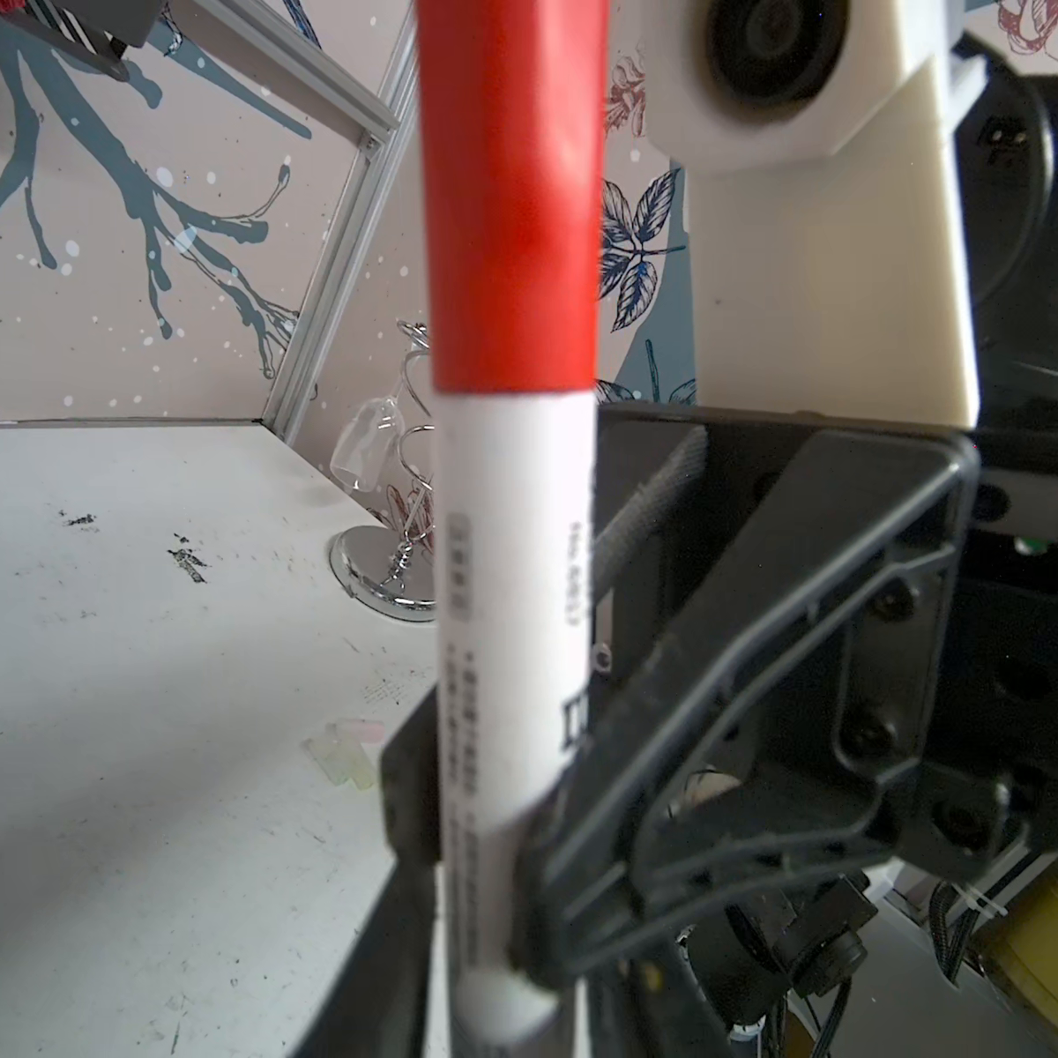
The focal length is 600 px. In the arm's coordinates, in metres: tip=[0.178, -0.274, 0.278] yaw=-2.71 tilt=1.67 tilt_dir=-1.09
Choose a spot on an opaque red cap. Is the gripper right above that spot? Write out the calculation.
Opaque red cap: pixel (512, 184)
Spot straight below the gripper: (502, 860)
Offset right in the picture ≈ -0.039 m
Offset up in the picture ≈ -0.018 m (as if seen from straight overhead; perspective puts the point's pixel above the landing spot)
Picture right, in the arm's axes = (cos(yaw), sin(yaw)) = (cos(-2.71), sin(-2.71)) = (-0.908, -0.418)
Picture up, in the arm's axes = (-sin(yaw), cos(yaw)) = (0.418, -0.908)
Move = offset right × picture right + offset up × picture up = -0.039 × (-0.908, -0.418) + (-0.018) × (0.418, -0.908) = (0.028, 0.033) m
Target = tip + move = (0.178, -0.274) + (0.028, 0.033) = (0.206, -0.241) m
Length of the move = √(0.028² + 0.033²) = 0.043 m
Lined up (within 0.02 m)? 0.043 ≥ 0.02, so no
